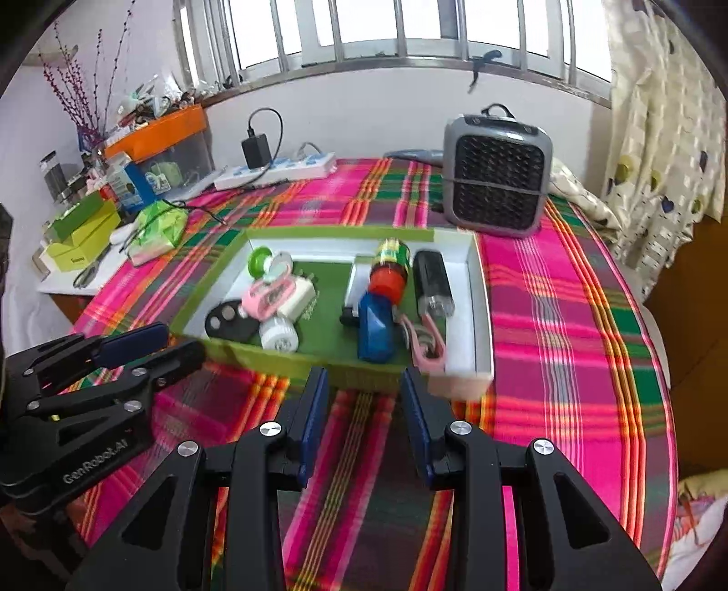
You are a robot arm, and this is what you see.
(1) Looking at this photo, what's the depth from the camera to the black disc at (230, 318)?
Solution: around 21 centimeters
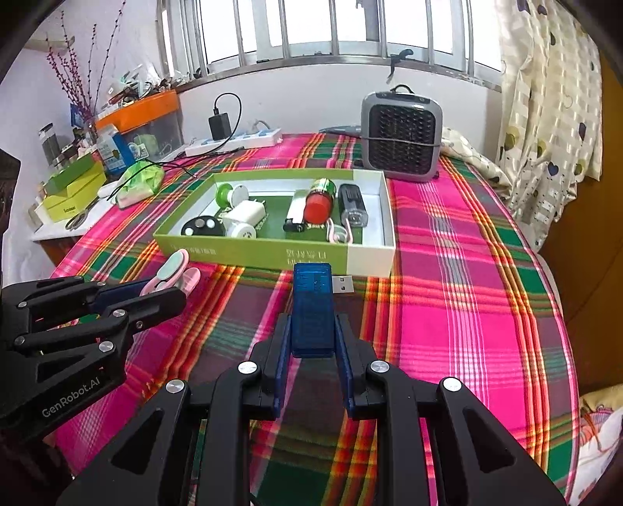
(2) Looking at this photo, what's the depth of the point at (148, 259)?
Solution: around 24 centimeters
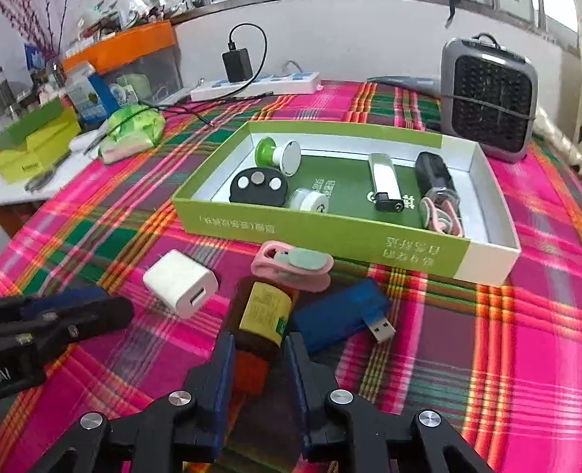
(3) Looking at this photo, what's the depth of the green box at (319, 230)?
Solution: around 18 centimeters
